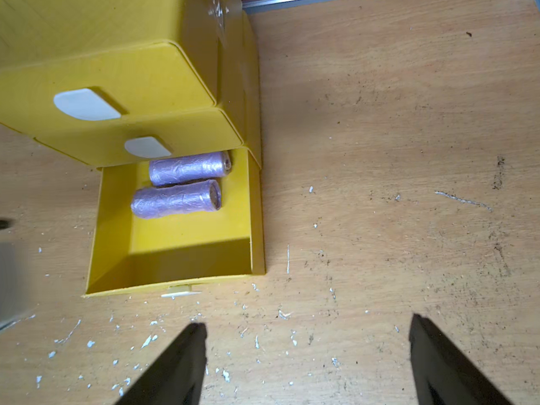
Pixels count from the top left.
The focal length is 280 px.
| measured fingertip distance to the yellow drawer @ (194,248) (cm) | 30.6 |
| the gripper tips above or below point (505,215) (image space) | below |
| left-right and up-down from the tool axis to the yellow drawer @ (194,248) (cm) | 14.2 to the left and 15.3 down |
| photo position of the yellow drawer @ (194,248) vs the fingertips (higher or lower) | higher |
